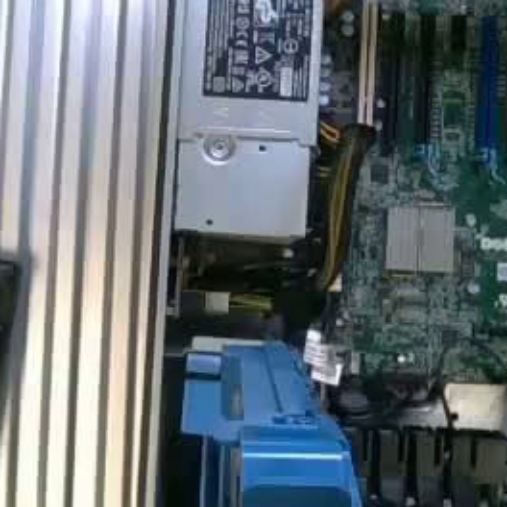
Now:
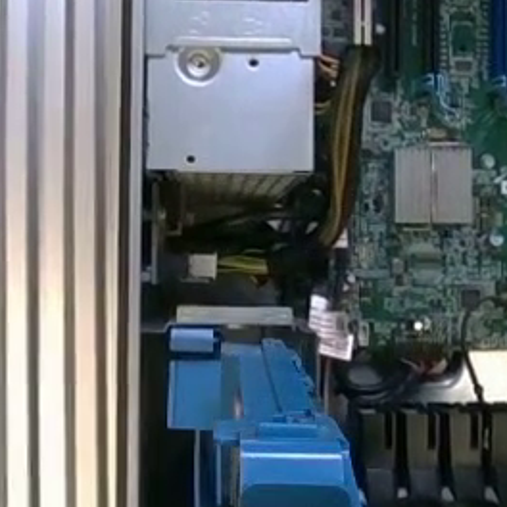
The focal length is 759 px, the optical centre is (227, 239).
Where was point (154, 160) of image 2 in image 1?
[180, 222]
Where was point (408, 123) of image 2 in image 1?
[402, 184]
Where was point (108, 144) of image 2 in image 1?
[146, 190]
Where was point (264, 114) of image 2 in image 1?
[268, 189]
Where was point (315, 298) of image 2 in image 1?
[311, 332]
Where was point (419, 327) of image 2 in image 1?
[403, 360]
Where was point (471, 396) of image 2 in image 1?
[443, 422]
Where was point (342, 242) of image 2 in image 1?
[336, 287]
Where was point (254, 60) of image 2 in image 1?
[263, 146]
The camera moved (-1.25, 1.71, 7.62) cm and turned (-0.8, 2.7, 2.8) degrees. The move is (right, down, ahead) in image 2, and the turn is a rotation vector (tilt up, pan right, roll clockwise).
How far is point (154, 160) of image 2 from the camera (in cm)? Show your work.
Match in image 1: (180, 222)
Lens distortion: small
Without the rotation = (180, 222) rotated by (0.8, -2.7, -2.8) degrees = (143, 215)
Shift in y = 215 - 160 = 55 px
Pixels from centre = 215 - 239 = -24 px
Depth = (focal length * move down - pixels from centre * move ahead) / shift = (759 * 1.71 - (-24) * 7.62) / 55 = (1297.89 - (-182.88)) / 55 = 1480.77 / 55 = 26.9 cm
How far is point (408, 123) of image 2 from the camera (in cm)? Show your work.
Match in image 1: (402, 184)
Lens distortion: small
Without the rotation = (402, 184) rotated by (0.8, -2.7, -2.8) degrees = (362, 166)
Shift in x = 362 - 408 = -46 px
Pixels from centre = 362 - 227 = 135 px
Depth = (focal length * move right - pixels from centre * move ahead) / shift = (759 * (-1.25) - 135 * 7.62) / (-46) = (-948.75 - 1028.7) / (-46) = -1977.45 / (-46) = 43.0 cm
